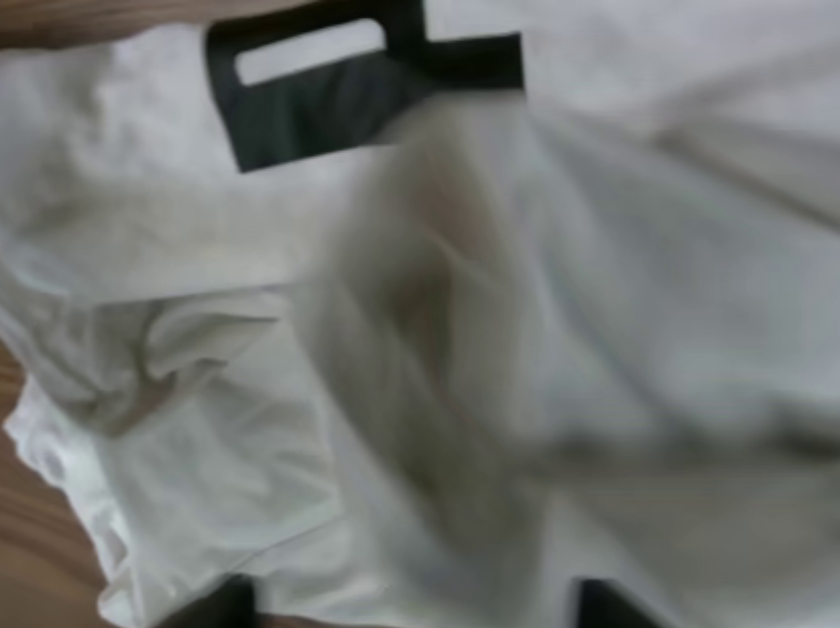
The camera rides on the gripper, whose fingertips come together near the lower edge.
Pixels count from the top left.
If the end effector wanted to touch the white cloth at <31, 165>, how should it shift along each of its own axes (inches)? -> left 4.8in, up 1.7in and forward 5.5in
